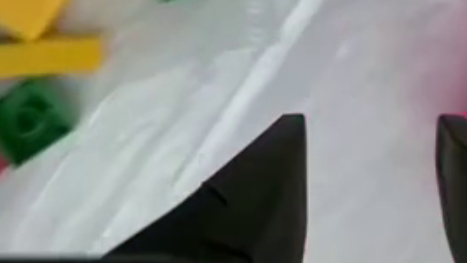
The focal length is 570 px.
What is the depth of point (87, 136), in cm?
28.7
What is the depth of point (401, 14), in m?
0.319
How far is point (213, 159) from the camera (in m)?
0.303
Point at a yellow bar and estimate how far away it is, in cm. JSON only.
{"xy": [56, 56], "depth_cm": 25.4}
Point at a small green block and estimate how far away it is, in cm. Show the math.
Pixel: (25, 121)
Endpoints: (5, 93), (44, 149)
Size in pixels = sqrt((44 - 5)^2 + (149 - 93)^2) = 68 px
Physical size: about 3.1 cm
Depth = focal length * physical size / size in pixels = 570 * 3.1 / 68 = 26.0 cm
